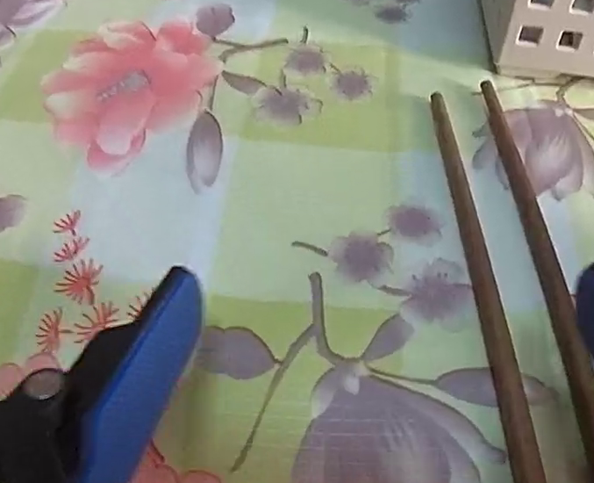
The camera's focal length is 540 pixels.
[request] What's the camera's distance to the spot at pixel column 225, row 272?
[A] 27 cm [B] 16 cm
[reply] [B] 16 cm
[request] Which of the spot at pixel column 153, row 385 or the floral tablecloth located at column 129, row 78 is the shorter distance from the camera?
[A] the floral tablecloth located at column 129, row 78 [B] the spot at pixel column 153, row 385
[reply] [B] the spot at pixel column 153, row 385
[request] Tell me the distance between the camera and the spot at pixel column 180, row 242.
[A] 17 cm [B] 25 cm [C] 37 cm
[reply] [A] 17 cm
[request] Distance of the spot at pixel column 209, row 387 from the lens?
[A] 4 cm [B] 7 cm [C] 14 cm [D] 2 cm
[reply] [C] 14 cm
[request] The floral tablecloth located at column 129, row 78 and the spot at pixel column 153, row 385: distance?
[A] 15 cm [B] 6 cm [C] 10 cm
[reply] [A] 15 cm
